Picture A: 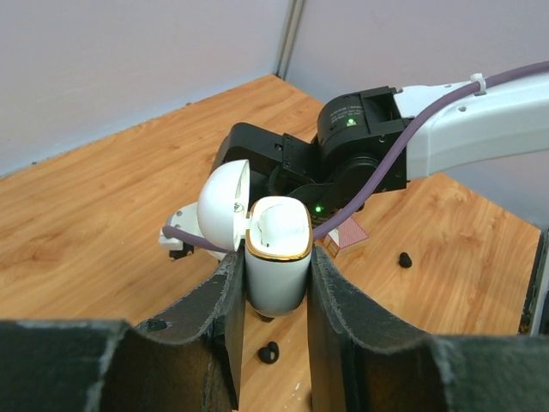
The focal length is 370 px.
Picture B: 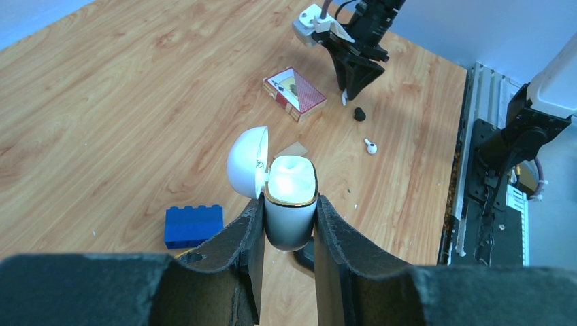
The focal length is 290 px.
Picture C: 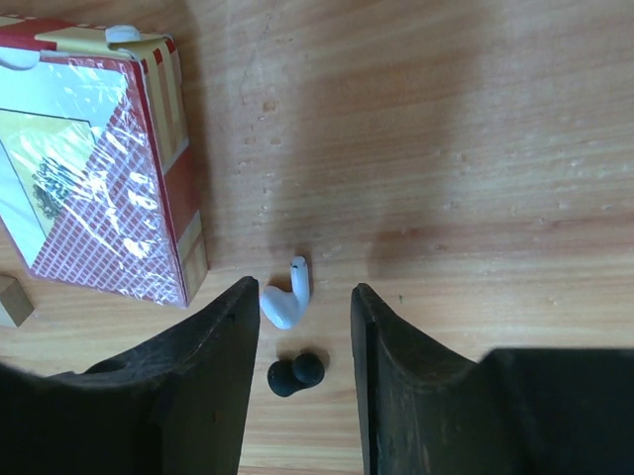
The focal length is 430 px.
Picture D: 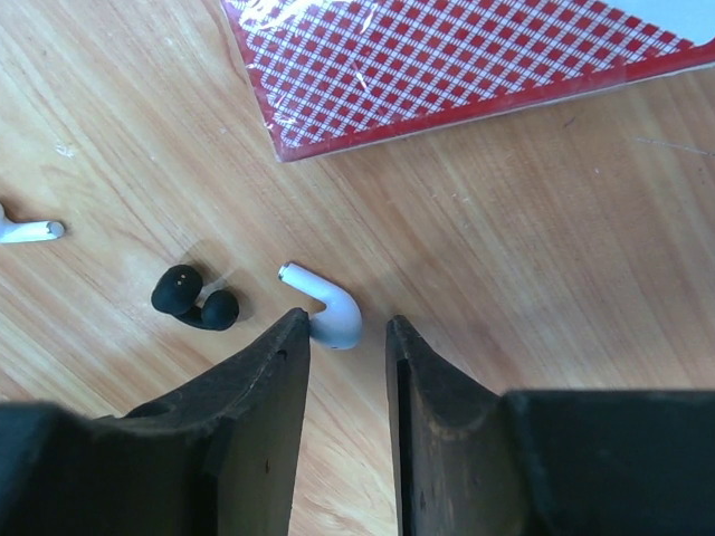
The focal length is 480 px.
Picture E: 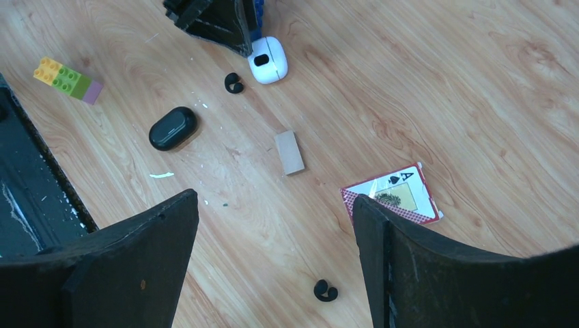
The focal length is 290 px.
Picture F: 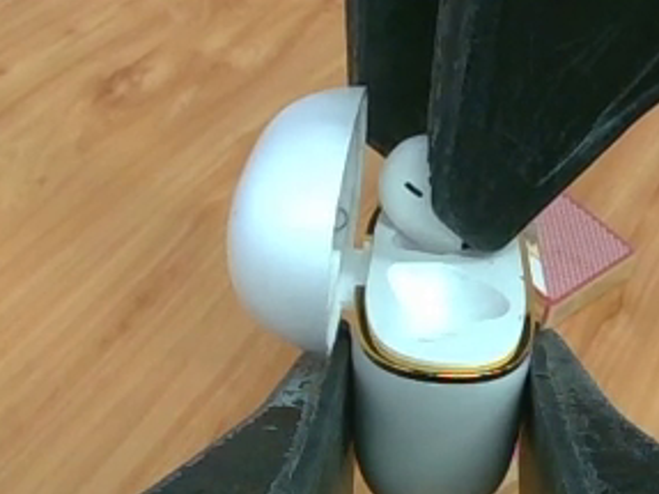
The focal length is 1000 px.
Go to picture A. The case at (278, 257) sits 4.5 inches from the camera.
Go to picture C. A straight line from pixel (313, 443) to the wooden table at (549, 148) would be 8.4 inches long.
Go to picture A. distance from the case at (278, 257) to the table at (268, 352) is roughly 13.8 inches
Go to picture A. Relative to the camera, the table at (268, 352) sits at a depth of 16.9 inches.
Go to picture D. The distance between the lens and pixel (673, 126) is 4.2 inches.
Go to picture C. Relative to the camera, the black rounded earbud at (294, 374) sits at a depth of 7.6 inches.
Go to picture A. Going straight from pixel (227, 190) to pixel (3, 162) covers 22.4 inches.
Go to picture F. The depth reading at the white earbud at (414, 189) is 4.9 inches.
